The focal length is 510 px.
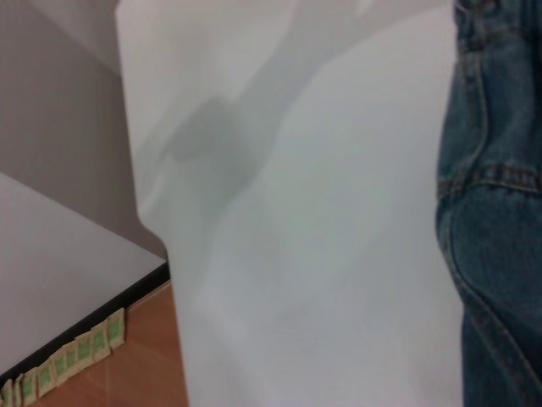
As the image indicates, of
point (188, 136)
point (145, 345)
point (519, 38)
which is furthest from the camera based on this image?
point (145, 345)

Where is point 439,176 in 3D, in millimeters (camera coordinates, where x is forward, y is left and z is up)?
(296, -94, 16)

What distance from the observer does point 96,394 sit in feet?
4.94

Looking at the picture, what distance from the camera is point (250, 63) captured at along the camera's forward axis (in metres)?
0.45

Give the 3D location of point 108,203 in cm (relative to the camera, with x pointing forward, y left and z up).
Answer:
(129.8, 42.3, 0.2)

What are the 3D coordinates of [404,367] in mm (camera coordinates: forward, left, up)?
(259, -64, -82)

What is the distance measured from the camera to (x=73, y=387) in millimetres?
1571

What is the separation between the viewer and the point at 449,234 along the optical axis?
0.28 m

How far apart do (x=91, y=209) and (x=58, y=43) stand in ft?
1.26

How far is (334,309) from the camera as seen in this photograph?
29.5 cm

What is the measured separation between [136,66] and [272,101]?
8.68 inches

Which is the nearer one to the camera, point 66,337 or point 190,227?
point 190,227

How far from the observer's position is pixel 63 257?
52.34 inches

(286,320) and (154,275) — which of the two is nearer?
(286,320)

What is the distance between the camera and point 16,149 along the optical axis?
1.07 m

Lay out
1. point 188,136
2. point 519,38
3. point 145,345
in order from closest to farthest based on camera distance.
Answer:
point 519,38 → point 188,136 → point 145,345

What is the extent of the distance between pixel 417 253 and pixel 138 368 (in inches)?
52.83

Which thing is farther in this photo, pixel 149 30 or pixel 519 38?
pixel 149 30

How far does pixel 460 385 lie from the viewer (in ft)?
0.80

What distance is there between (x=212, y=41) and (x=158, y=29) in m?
0.10

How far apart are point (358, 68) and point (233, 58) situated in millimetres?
139

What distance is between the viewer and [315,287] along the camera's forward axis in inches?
12.12

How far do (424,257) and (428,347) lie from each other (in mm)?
48
